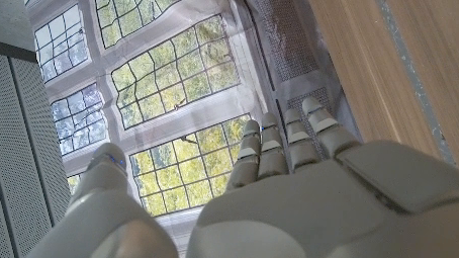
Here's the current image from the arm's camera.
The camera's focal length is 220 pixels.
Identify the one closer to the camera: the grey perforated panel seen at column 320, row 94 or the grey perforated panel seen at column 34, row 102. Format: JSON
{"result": "grey perforated panel seen at column 320, row 94"}
